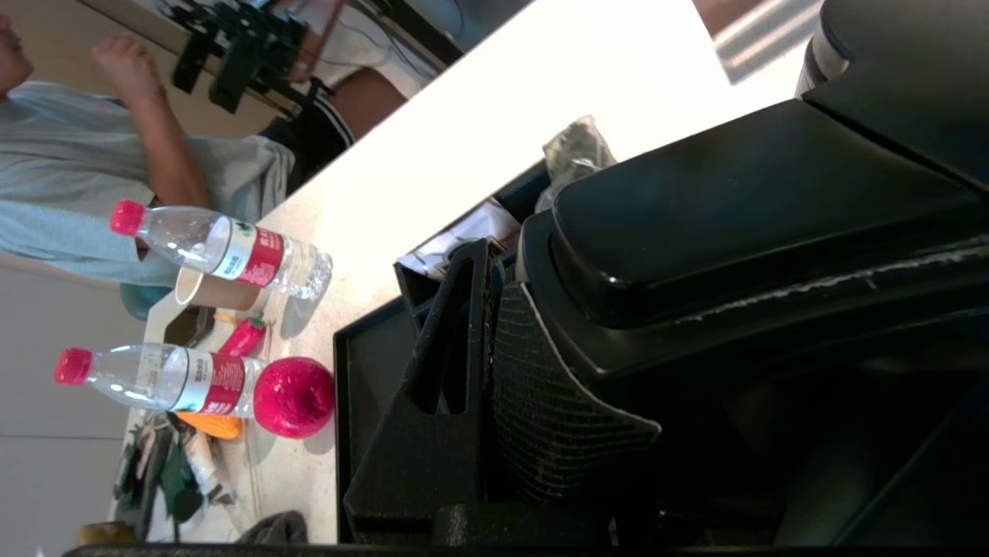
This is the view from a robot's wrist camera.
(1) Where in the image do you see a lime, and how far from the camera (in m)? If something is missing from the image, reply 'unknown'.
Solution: unknown
